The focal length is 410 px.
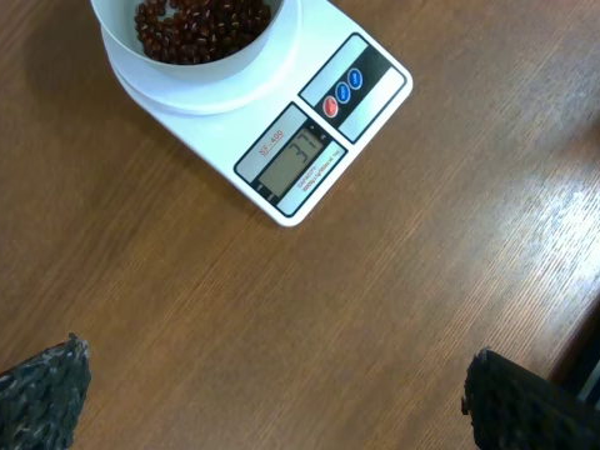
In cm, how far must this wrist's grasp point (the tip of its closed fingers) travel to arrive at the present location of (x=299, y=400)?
21.9

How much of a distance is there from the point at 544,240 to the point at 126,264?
0.320 meters

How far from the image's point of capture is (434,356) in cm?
30.3

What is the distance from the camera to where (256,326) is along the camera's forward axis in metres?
0.298

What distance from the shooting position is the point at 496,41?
33.8 cm

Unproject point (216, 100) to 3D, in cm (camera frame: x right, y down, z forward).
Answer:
(-5.8, -8.6, 27.9)

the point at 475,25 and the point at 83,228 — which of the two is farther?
the point at 475,25

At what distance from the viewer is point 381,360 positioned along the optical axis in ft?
0.986

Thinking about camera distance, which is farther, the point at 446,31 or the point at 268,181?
the point at 446,31

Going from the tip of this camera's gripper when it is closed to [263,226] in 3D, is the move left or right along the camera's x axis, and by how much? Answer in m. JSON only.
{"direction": "left", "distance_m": 0.024}

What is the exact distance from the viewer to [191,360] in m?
0.292

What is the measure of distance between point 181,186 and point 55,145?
10.5cm

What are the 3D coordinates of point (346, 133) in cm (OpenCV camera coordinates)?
(3.4, -6.8, 30.4)

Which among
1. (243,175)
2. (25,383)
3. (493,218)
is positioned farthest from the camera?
(493,218)

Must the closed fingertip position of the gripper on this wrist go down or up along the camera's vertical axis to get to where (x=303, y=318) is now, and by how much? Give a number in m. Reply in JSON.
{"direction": "down", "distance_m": 0.035}

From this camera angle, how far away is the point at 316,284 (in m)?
0.305

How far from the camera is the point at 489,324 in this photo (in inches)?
12.17

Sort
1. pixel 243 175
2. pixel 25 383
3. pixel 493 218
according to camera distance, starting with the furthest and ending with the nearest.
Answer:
pixel 493 218 > pixel 243 175 > pixel 25 383

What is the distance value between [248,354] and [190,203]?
0.396 ft

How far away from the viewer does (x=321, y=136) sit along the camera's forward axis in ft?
0.986

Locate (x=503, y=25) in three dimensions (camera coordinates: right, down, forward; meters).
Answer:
(0.168, -0.165, 0.340)

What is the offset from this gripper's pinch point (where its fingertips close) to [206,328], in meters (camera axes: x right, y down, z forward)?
(-0.064, 0.042, 0.201)

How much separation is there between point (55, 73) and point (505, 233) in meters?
0.376

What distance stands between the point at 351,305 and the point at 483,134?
171mm

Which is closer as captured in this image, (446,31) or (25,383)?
(25,383)

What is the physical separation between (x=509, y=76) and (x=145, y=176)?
302 millimetres

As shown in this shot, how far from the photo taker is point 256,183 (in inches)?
11.47
